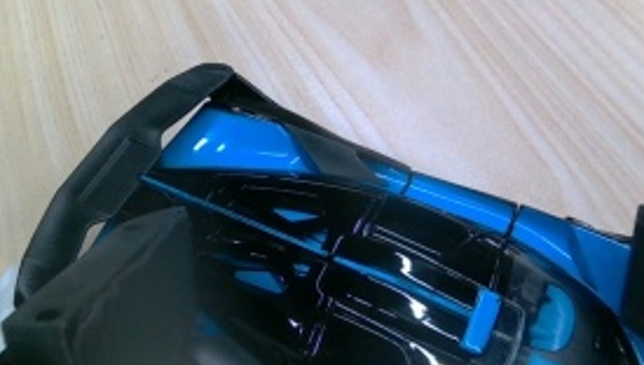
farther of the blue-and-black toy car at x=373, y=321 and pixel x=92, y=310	the blue-and-black toy car at x=373, y=321
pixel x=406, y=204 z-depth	100 millimetres
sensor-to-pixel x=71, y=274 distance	66 millimetres
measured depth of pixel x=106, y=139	119 millimetres
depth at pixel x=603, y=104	146 millimetres
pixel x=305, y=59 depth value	169 millimetres
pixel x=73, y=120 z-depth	167 millimetres
